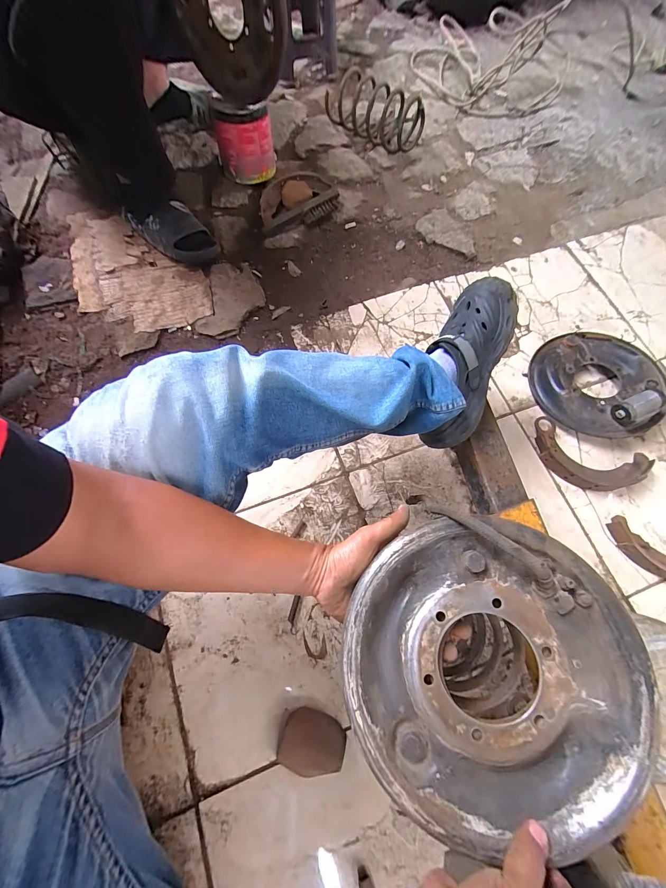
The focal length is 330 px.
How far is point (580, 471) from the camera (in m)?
0.671
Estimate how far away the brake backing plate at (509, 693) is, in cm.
30.2
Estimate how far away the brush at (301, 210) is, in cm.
91.4
